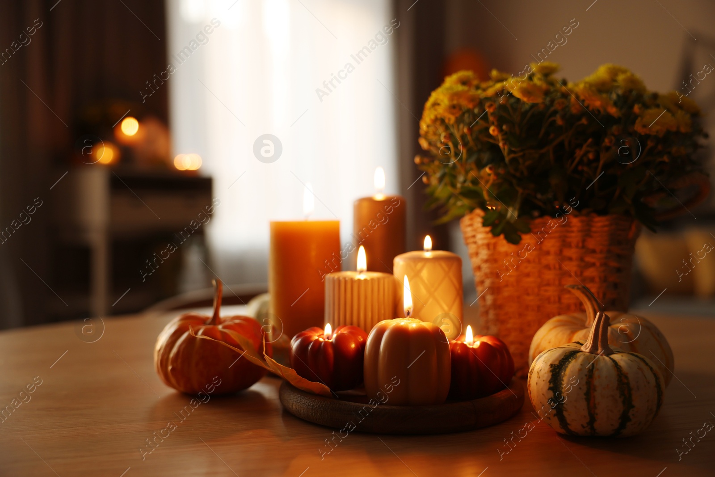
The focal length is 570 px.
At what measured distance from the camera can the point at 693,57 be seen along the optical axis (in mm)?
3090

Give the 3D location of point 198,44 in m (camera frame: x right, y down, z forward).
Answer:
(-0.94, -1.14, 3.34)

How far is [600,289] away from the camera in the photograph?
76 centimetres

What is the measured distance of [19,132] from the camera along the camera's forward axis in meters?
2.69

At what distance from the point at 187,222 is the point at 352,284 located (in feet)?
8.11

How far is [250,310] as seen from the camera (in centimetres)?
96

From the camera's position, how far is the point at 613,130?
0.71 m

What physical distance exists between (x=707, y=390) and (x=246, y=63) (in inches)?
129

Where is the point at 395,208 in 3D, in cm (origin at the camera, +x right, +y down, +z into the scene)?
(5, -4, 82)

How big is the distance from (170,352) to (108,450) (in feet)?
0.59

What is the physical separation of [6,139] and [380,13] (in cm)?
265

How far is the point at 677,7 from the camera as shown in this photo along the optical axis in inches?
123

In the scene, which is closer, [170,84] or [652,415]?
[652,415]

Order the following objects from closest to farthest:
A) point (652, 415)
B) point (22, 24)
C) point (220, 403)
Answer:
point (652, 415)
point (220, 403)
point (22, 24)

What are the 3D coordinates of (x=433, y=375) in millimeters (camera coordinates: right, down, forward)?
(78, 141, 583)

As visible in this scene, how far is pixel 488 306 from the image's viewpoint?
82 cm

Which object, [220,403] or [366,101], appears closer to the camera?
[220,403]

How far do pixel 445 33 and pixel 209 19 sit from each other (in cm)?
196

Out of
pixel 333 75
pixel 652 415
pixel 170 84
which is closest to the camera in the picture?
pixel 652 415

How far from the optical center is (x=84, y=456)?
0.53 meters

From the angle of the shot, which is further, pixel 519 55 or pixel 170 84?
pixel 519 55

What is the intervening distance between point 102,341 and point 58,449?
1.91 ft

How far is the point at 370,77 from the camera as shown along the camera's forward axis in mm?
4156
